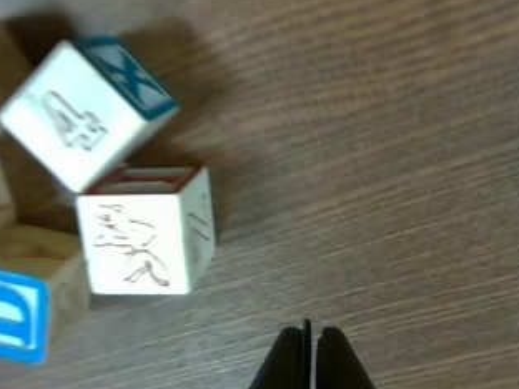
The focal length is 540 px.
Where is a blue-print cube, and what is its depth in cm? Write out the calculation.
Position in the image: (20, 281)
Edges: (7, 357), (31, 227)
Apparent size = sqrt((31 - 7)**2 + (357 - 227)**2) = 132 px
Physical size ~ 4.2 cm
Depth = focal length * physical size / apparent size = 540 * 4.2 / 132 = 17.2 cm
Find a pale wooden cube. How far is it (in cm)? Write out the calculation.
Position in the image: (145, 213)
Edges: (146, 168), (146, 293)
Apparent size = 293 - 168 = 125 px
Physical size ~ 3.7 cm
Depth = focal length * physical size / apparent size = 540 * 3.7 / 125 = 16.0 cm
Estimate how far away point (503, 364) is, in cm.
18.6
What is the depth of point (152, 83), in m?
0.162
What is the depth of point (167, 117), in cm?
16.3
